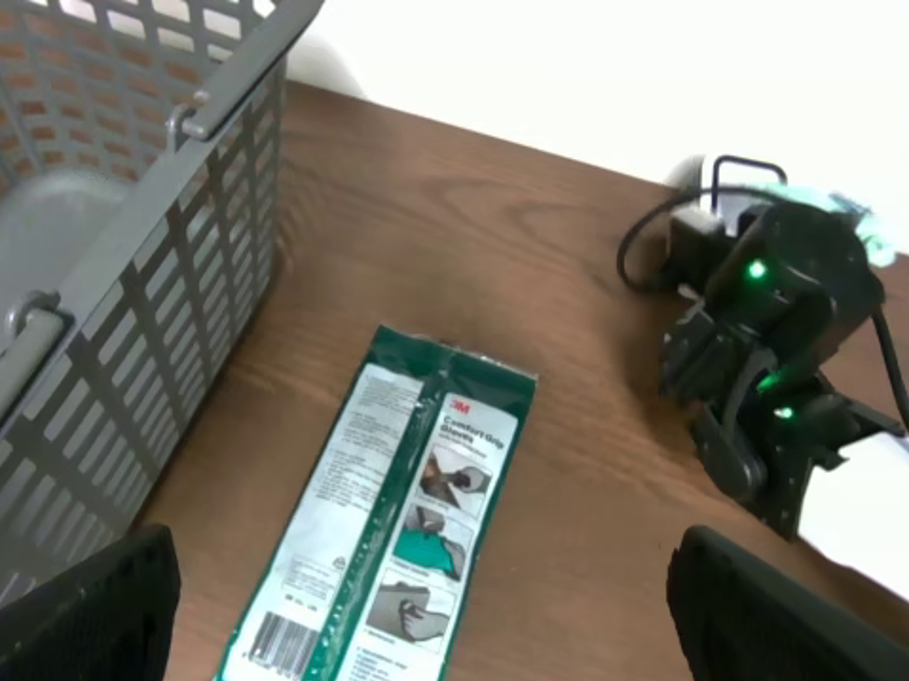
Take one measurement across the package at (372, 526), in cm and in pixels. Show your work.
Actual span ≈ 13.0 cm
Opposite edges: (300, 502), (475, 560)
Apparent span = √((475 - 300)² + (560 - 502)²) = 184 px
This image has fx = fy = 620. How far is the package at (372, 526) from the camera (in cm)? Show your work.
Distance = focal length · actual span / apparent span = 620 · 13.0 / 184 = 43.8 cm
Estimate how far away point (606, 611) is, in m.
0.437
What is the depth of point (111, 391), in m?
0.274
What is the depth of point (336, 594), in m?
0.408
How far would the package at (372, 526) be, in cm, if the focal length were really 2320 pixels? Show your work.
Distance = focal length · actual span / apparent span = 2320 · 13.0 / 184 = 163.9 cm
